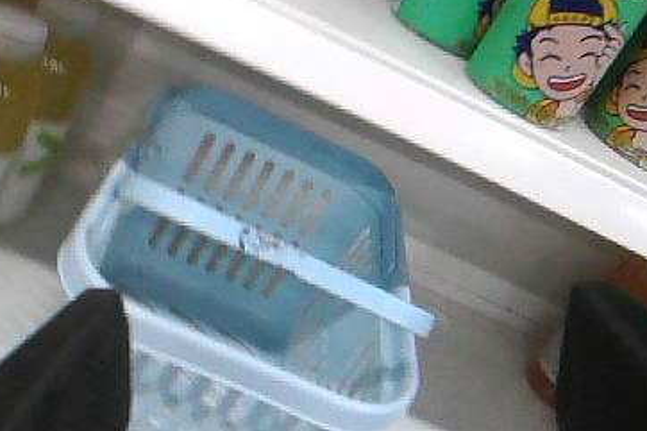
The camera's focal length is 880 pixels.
What's the distance from my viewpoint to the handle (inches)? No need to be exact. Answer in JSON. -> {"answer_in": 16}
Should the end effector go left or right so it's aligned with the handle? Answer in JSON. -> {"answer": "left"}
How far would the fingers have to move in a straight line to touch the basket (inches)? No need to be exact. Answer in JSON. -> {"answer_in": 12}
